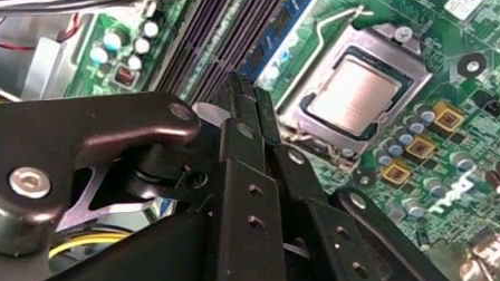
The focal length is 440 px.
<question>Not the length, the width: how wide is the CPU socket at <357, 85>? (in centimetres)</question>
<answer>~5.9 centimetres.</answer>
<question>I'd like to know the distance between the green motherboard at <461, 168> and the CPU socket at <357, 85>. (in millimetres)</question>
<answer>~74 millimetres.</answer>
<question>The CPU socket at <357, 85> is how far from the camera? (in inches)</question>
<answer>~7.8 inches.</answer>
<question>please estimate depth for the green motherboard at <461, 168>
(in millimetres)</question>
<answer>~219 millimetres.</answer>
